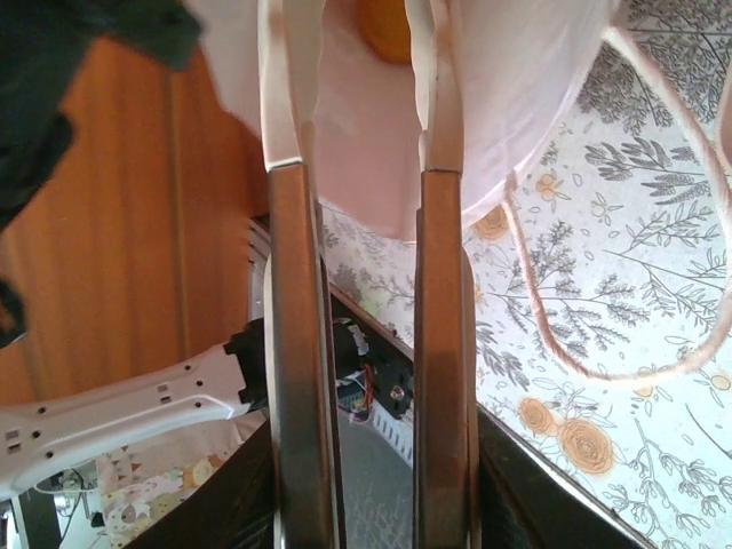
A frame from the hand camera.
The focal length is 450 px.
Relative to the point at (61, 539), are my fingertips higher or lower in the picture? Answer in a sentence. The fingertips are higher in the picture.
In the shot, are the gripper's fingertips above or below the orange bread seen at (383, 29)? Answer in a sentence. The gripper's fingertips appear below the orange bread seen at (383, 29) in the shot.
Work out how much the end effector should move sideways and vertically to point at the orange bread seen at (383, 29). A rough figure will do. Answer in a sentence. To aim the arm at the orange bread seen at (383, 29), jog it 1 cm right and 9 cm up.
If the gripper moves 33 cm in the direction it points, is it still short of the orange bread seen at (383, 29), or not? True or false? false
